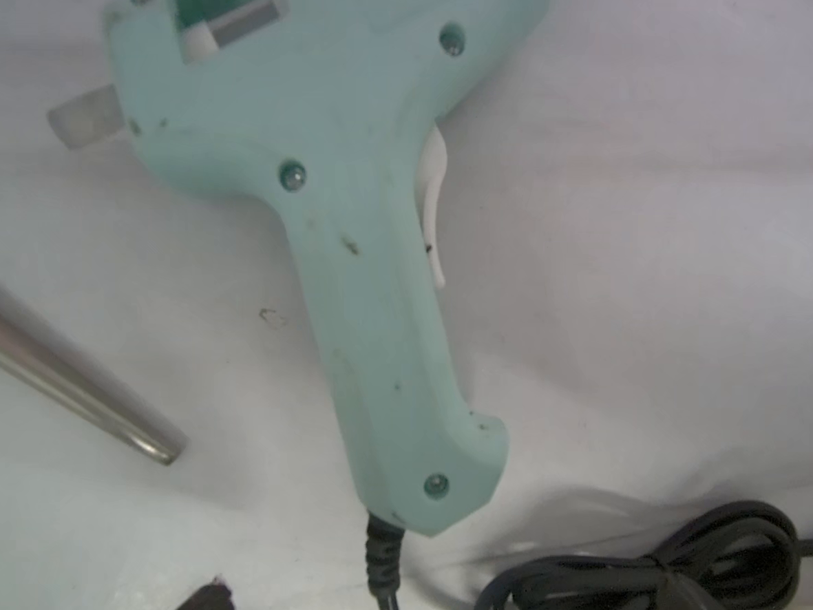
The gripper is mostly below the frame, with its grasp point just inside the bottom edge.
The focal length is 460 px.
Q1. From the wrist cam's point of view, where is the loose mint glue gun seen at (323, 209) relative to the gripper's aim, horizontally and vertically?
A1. 0.020 metres to the left, then 0.069 metres up

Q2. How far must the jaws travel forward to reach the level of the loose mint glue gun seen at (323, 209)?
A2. 0.025 metres

